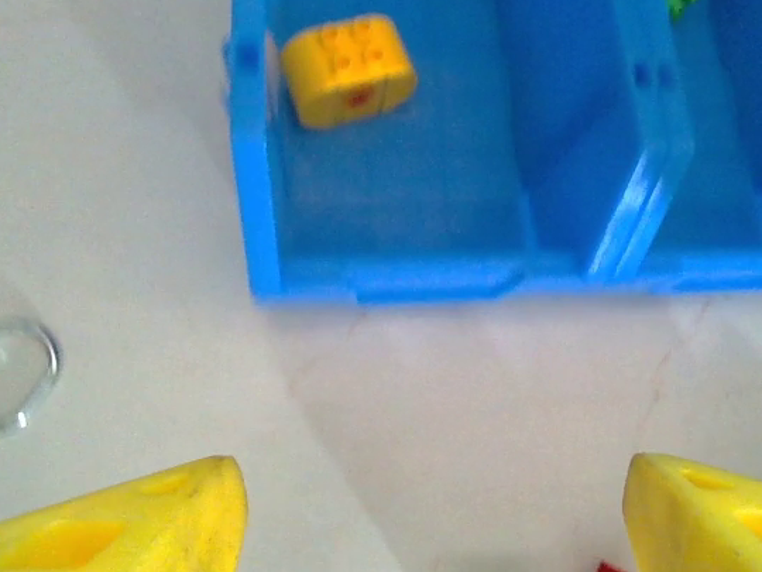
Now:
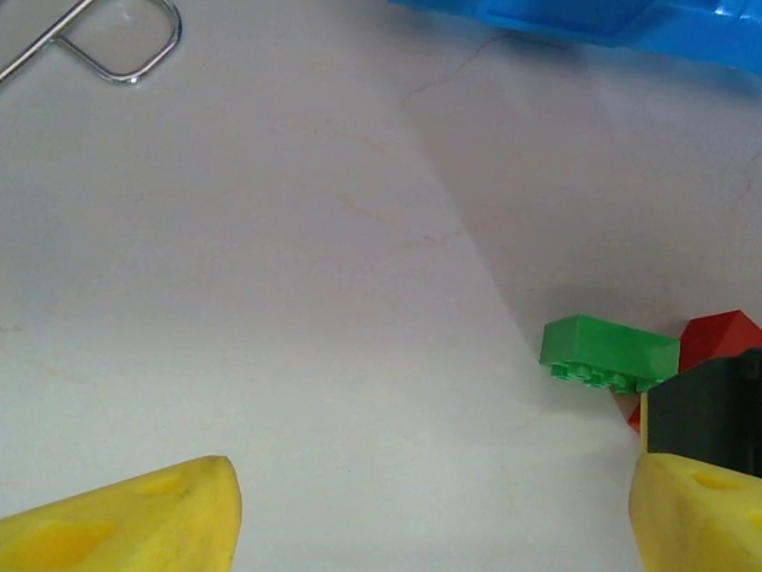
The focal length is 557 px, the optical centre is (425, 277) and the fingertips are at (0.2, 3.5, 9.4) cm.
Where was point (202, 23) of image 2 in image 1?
[80, 344]
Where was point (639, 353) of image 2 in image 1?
out of view
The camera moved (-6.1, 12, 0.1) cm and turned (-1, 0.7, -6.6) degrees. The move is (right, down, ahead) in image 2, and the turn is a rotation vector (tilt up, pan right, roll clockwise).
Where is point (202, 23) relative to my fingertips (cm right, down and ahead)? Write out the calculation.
Same point in image 1: (80, 344)
Lens distortion: small
Without the rotation = (80, 344) rotated by (1, -0.7, 6.6) degrees = (66, 294)
Parallax in y = 294 - 23 = 271 px
Pixels from centre = 294 - 277 = 17 px
Depth = (focal length · move down - pixels from centre · move ahead) / parallax = (557 · 12 - 17 · 0.1) / 271 = (6684 - 1.7) / 271 = 6682.3 / 271 = 24.7 cm
Right of the camera ≈ -10.0 cm
Down from the camera ≈ -11.3 cm
Offset = (right, down, depth) - fingertips = (-10.0, -11.3, 24.7) - (0.2, 3.5, 9.4) = (-10.2, -14.8, 15.3) cm
If I closed now, would that point be between the fingertips? no
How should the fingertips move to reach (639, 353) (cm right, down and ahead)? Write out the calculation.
Same point in image 1: out of view, so can't triangulate
Depth by eye ≈ 22.6 cm
Right of the camera = (x - centre x) · depth / focal length = (639 - 425) · 22.6 / 557 = 8.7 cm
Down from the camera = (y - centre y) · depth / focal length = (353 - 277) · 22.6 / 557 = 3.1 cm
Offset = (right, down, depth) - fingertips = (8.7, 3.1, 22.6) - (0.2, 3.5, 9.4) = (8.5, -0.4, 13.2) cm
If I closed now, would that point be between the fingertips? no
